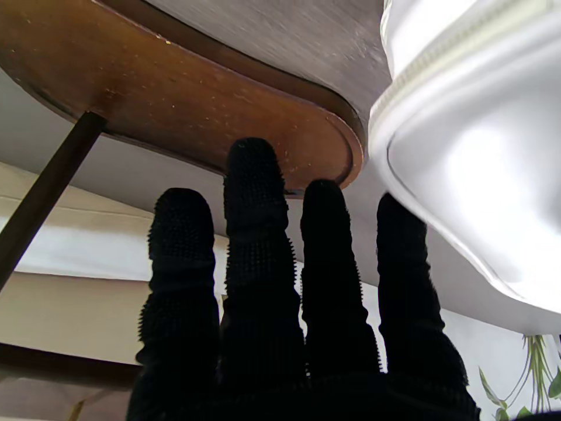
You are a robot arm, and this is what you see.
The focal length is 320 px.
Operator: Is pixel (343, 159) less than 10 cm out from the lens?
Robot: no
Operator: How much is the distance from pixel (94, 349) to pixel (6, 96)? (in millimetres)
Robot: 244 mm
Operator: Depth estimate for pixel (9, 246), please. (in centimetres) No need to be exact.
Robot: 20 cm
